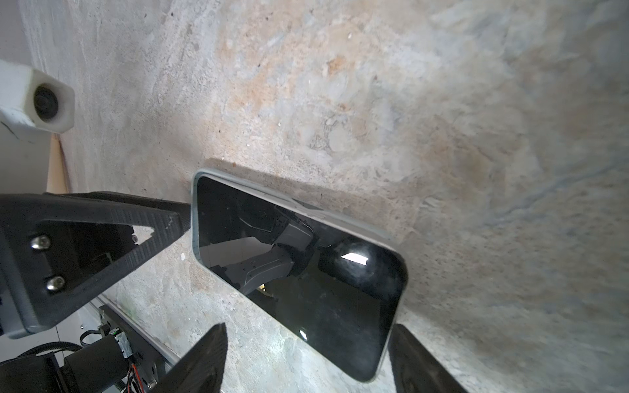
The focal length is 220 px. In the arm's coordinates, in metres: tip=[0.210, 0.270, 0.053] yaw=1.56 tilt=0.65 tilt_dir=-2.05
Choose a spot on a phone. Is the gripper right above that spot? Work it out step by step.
Phone: at (299, 272)
Going straight down, the gripper lands at: (332, 303)
Gap right in the picture ≈ -0.021 m
Gap up in the picture ≈ 0.010 m
Picture right, in the arm's axes = (cos(yaw), sin(yaw)) = (cos(1.56), sin(1.56)) = (0.011, 1.000)
Picture up, in the arm's axes = (-sin(yaw), cos(yaw)) = (-1.000, 0.011)
Move = gap right × picture right + gap up × picture up = -0.021 × (0.011, 1.000) + 0.010 × (-1.000, 0.011) = (-0.010, -0.021) m
New position = tip + move = (0.210, 0.270) + (-0.010, -0.021) = (0.200, 0.249) m
Distance to move = √((-0.010)² + (-0.021)²) = 0.023 m
Lined up (within 0.02 m)? 0.023 ≥ 0.02, so no
